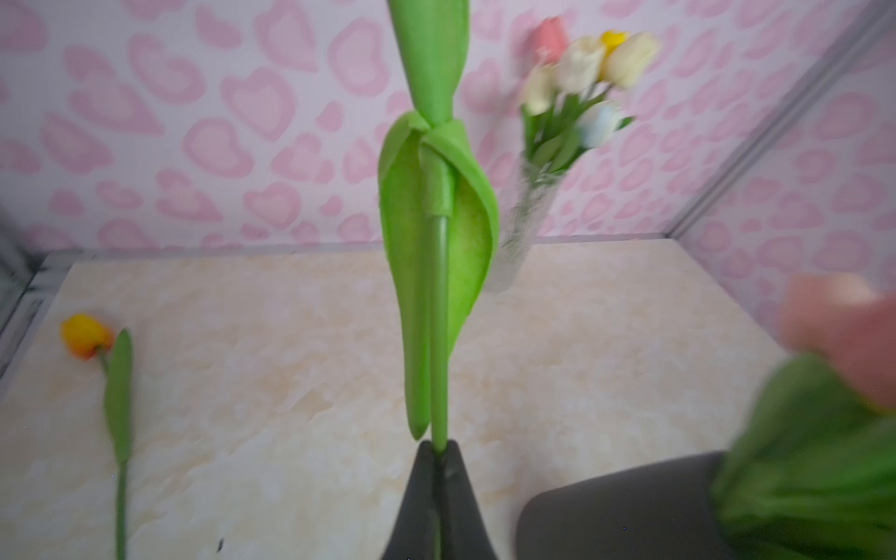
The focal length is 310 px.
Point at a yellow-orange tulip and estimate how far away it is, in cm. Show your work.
Pixel: (85, 334)
Edge pixels: (77, 314), (96, 353)
Span in pixels = √((96 − 77)² + (353 − 314)²) = 43 px
Physical span ≈ 4.1 cm
Distance from the camera = focal length × physical span ÷ span in pixels = 310 × 4.1 ÷ 43 = 29.6 cm
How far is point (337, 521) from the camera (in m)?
0.288
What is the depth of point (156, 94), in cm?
32.3
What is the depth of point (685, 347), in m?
0.539
